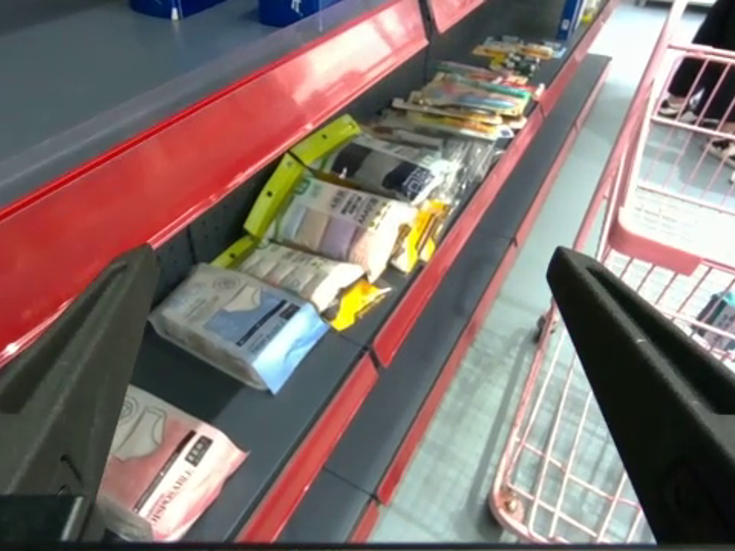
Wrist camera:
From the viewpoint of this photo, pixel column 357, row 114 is one thousand thirty-two millimetres away.
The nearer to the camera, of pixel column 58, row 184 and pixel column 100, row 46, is pixel column 58, row 184.
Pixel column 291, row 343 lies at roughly six hundred thirteen millimetres from the camera.
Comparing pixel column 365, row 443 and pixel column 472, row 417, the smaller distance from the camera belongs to pixel column 365, row 443.
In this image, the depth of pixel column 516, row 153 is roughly one thousand one hundred two millimetres.
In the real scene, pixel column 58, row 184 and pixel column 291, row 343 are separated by four hundred sixty-one millimetres, point to point.
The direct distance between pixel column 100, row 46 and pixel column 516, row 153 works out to nine hundred seventy millimetres.
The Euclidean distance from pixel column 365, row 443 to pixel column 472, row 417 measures three hundred fourteen millimetres.
